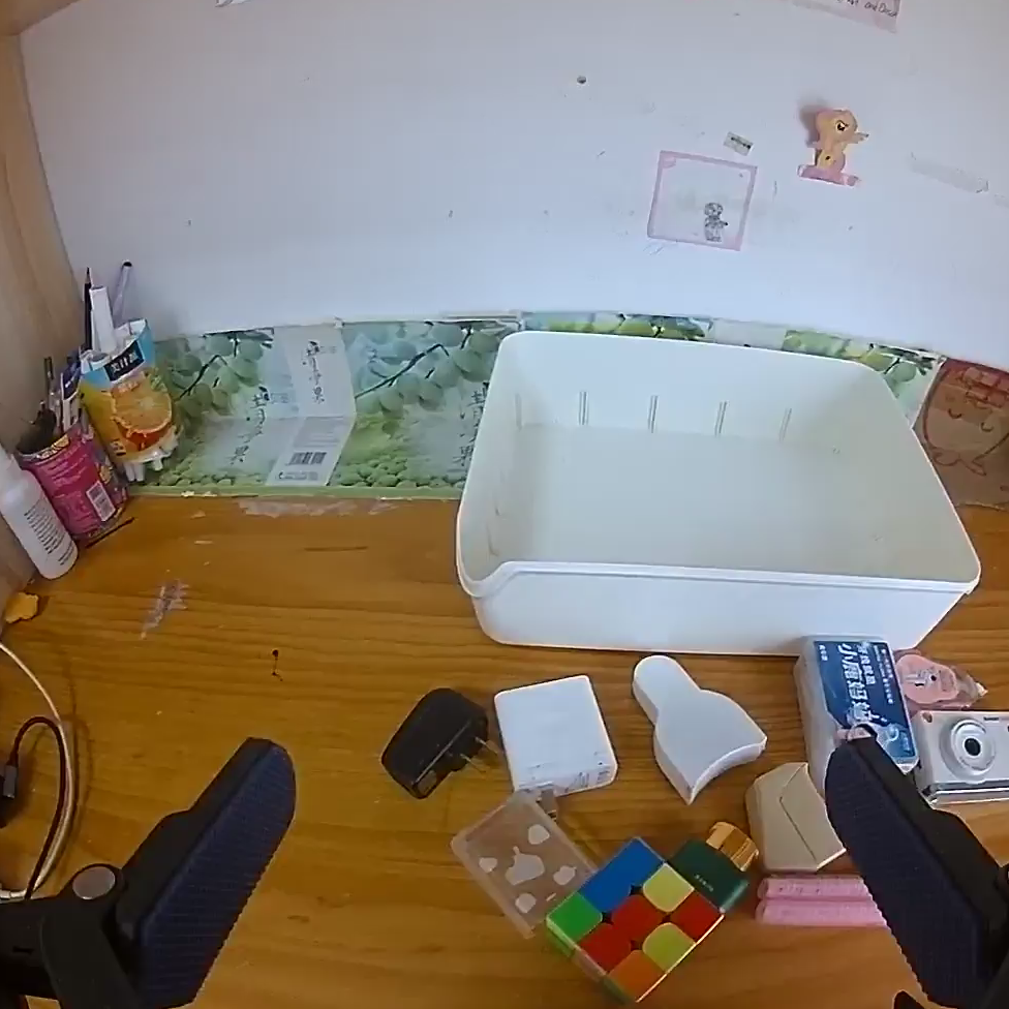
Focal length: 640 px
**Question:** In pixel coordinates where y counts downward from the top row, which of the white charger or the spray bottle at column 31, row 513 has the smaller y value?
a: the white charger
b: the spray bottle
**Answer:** b

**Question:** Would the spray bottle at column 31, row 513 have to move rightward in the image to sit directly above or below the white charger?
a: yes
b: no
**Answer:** a

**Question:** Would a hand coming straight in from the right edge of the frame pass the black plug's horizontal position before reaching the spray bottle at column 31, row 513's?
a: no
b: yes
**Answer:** b

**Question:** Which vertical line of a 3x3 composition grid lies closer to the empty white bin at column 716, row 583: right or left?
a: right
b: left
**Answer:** a

